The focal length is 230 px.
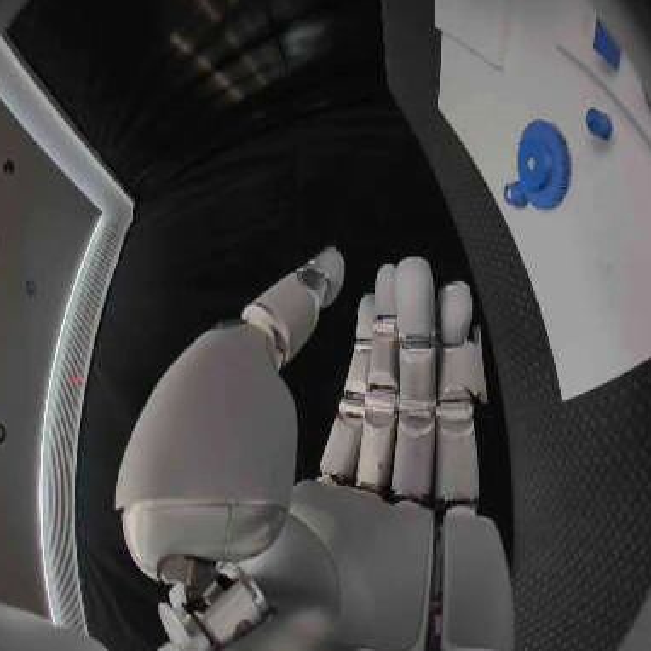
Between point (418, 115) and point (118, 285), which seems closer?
point (418, 115)

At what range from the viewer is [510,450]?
9.05 inches

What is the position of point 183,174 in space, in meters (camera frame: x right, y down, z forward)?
(-0.866, -0.774, 1.158)

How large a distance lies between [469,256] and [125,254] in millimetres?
1753

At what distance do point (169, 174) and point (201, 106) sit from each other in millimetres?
443

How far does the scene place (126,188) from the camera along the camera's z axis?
1094mm

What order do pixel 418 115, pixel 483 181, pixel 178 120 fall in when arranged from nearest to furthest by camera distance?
pixel 483 181
pixel 418 115
pixel 178 120

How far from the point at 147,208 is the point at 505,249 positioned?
179.8 centimetres

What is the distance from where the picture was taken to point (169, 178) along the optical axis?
1166mm

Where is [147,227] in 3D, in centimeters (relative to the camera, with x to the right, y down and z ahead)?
(-108.0, -51.0, 111.3)

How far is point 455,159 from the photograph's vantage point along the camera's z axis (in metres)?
0.30

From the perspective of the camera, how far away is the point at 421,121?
0.39 m

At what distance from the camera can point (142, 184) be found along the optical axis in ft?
3.69

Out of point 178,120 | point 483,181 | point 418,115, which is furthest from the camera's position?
point 178,120

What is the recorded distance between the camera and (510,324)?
0.23 meters

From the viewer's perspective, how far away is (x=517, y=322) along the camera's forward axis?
0.21m

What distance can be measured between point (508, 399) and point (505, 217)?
177mm

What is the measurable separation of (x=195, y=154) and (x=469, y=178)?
1.46 m

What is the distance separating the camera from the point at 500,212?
0.21 meters

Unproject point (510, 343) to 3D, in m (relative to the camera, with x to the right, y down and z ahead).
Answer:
(0.227, 0.013, 0.231)

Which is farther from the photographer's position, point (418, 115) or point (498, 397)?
point (418, 115)

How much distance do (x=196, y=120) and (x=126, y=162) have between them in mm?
513
